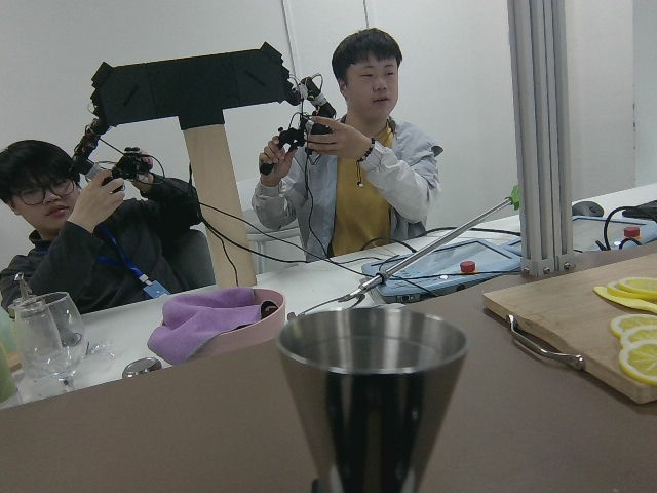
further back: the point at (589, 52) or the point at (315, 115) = point at (589, 52)
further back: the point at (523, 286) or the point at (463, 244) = point at (463, 244)
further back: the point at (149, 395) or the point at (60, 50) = point at (60, 50)
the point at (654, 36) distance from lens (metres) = 2.14
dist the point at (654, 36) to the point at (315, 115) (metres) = 1.88
